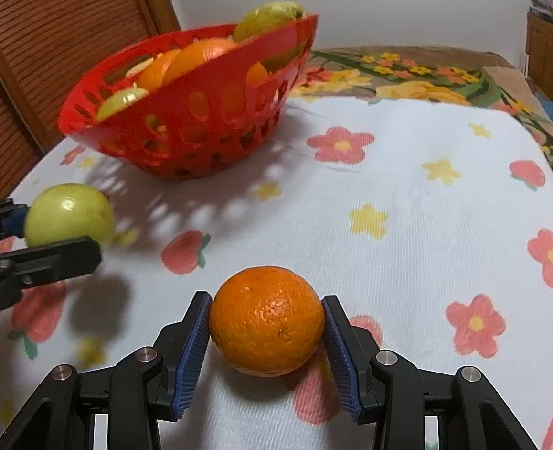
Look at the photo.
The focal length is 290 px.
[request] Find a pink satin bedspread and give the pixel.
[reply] No pink satin bedspread in this image.
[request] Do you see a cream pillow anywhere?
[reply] Nope.
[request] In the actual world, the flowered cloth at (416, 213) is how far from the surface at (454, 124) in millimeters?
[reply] 122
